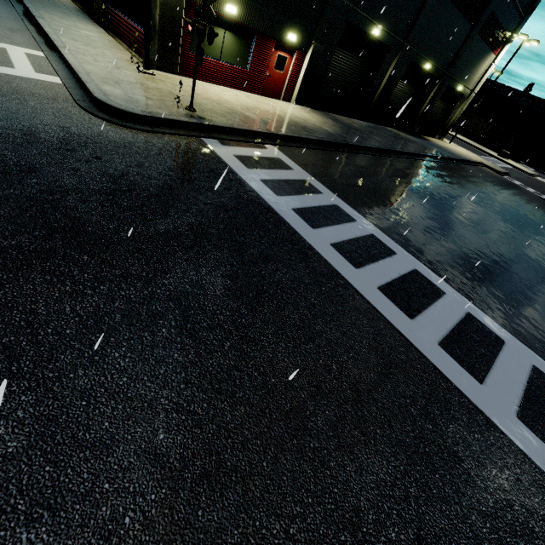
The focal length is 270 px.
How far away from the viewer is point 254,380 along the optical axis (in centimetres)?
320

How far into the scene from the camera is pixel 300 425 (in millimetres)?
2998

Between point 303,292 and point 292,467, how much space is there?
252cm

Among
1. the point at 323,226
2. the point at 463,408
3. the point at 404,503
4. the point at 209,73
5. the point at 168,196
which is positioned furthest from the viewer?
the point at 209,73

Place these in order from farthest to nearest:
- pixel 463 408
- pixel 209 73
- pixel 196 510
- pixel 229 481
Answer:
pixel 209 73 → pixel 463 408 → pixel 229 481 → pixel 196 510

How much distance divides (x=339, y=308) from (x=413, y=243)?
14.6 feet

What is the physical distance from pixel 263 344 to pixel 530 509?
11.9 feet

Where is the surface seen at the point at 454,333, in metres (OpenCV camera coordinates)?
(3.48, 1.17, 5.21)

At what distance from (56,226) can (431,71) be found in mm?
28821

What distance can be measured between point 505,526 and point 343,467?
75.6 inches

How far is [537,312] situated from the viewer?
716 cm

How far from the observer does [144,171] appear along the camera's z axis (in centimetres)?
571

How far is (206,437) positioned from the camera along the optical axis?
262 centimetres

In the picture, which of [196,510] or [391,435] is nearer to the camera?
[196,510]

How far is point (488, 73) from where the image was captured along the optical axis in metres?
27.4

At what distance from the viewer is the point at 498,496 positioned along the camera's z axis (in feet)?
10.4

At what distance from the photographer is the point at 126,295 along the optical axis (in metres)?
3.44

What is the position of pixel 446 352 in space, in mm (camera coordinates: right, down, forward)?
(3018, 1395, 4723)

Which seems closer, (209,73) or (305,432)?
(305,432)

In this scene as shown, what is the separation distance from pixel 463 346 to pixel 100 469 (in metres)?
5.67

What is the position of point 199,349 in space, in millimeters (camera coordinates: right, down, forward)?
(-868, 919, 3250)

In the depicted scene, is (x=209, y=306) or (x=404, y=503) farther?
(x=209, y=306)

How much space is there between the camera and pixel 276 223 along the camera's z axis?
597 cm
